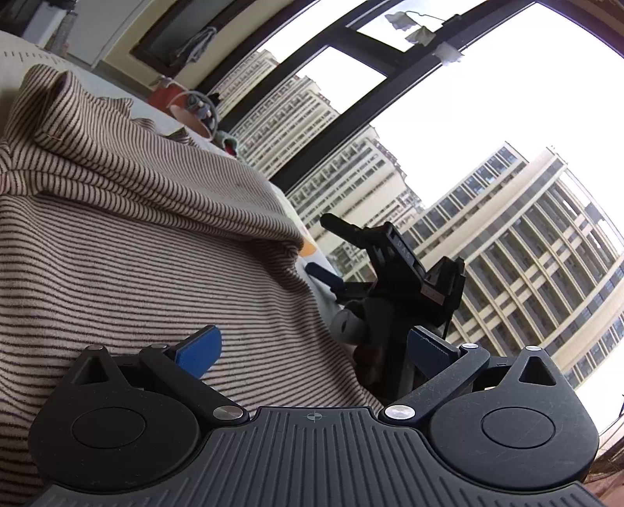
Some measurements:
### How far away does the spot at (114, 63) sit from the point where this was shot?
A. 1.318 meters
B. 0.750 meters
A.

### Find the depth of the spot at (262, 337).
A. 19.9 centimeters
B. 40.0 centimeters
A.

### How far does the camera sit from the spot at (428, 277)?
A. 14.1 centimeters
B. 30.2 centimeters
B.

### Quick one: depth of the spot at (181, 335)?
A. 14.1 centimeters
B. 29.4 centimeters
A.

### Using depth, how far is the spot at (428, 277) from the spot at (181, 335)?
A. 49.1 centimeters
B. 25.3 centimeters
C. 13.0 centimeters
B.

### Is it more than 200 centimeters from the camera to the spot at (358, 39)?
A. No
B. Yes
A.

